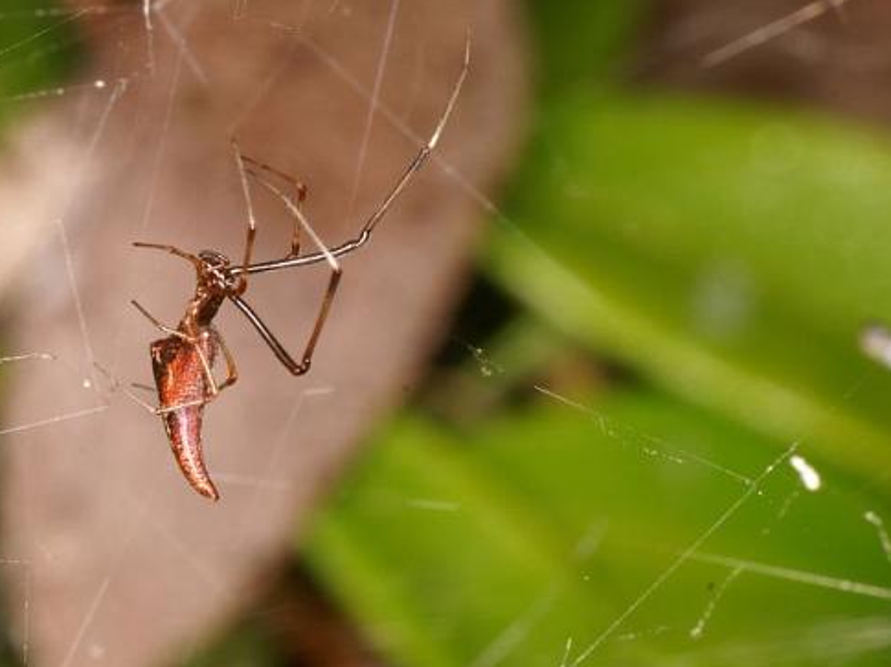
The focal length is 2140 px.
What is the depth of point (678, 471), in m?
0.053
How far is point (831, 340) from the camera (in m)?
0.052
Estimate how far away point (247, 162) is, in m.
0.052
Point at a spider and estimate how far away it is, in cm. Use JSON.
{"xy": [232, 285], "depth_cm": 4.8}
